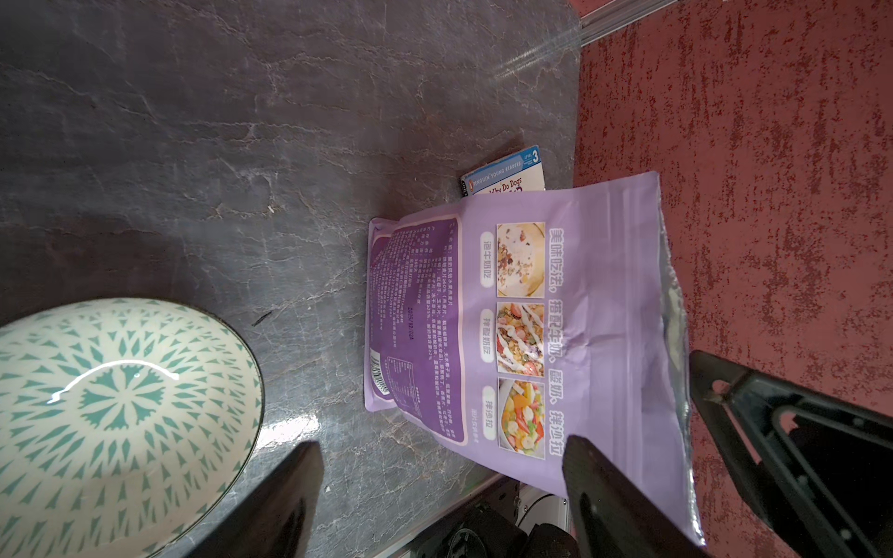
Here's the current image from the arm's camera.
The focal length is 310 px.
Image vertical correction to aim the fingers at the blue dog book at pixel 508,176 - Up.
fingertip-to-pouch at pixel 531,328 distance - 10 cm.
gap fingertips the breakfast bowl at pixel 111,410 - 20 cm.
fingers to the blue dog book at pixel 508,176 forward along the gripper's axis - 36 cm.
